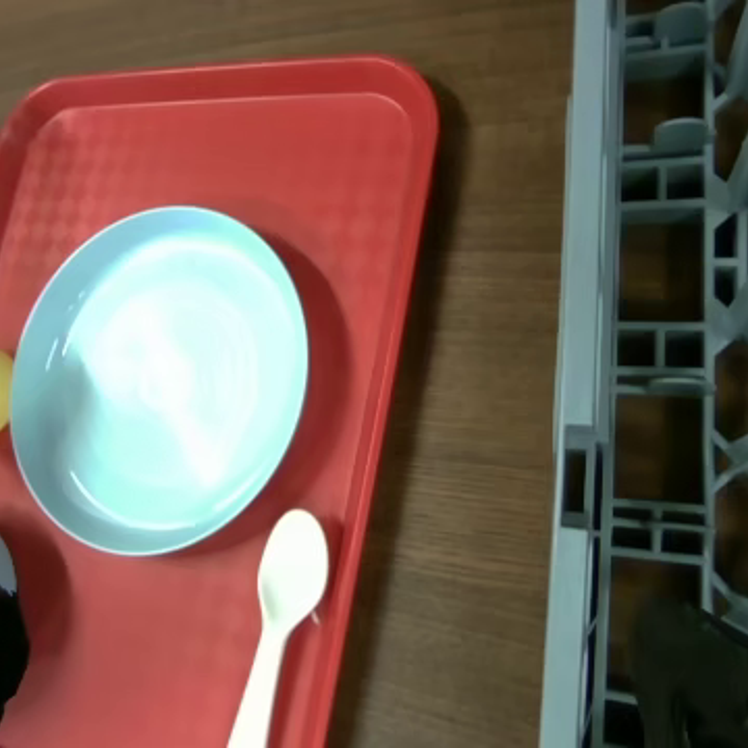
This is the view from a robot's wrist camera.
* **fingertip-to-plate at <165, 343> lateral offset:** Left: 9 centimetres
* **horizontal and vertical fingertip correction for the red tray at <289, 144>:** Left: 2 centimetres; up: 3 centimetres
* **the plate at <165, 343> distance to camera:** 37 centimetres
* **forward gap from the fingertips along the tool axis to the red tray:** 32 centimetres
